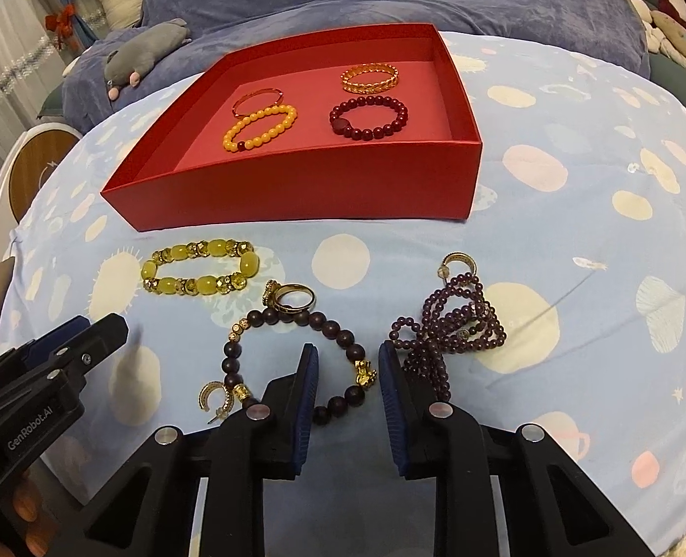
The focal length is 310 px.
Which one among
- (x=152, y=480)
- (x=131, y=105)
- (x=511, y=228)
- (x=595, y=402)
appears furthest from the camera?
(x=131, y=105)

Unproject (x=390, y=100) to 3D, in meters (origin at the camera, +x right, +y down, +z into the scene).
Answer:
(0.038, -0.145, 0.218)

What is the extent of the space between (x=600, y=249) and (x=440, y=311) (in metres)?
0.106

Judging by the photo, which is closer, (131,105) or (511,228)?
(511,228)

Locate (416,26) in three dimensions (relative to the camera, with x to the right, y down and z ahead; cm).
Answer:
(7.4, -26.0, 23.1)

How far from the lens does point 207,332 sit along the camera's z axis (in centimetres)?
14.9

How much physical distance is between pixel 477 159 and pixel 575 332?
91 millimetres

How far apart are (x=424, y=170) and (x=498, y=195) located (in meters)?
0.062

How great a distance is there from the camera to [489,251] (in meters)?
0.141

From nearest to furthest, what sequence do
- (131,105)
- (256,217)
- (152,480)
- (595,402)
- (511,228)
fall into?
(152,480), (595,402), (511,228), (256,217), (131,105)

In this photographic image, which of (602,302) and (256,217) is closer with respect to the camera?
(602,302)

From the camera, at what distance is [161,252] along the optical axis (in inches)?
7.16

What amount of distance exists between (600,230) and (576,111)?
0.516 ft

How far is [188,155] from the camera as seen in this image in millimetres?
246

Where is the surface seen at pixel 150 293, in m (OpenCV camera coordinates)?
(-0.125, 0.009, 0.172)

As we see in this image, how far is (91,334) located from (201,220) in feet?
0.336

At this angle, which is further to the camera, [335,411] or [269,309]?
[269,309]

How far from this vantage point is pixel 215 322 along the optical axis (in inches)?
5.95

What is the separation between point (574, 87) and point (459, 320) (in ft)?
1.063

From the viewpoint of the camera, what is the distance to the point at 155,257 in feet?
0.595

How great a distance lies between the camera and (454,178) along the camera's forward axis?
12.8 cm

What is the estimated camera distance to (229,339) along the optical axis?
0.144 m

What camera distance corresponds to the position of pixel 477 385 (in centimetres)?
11.1
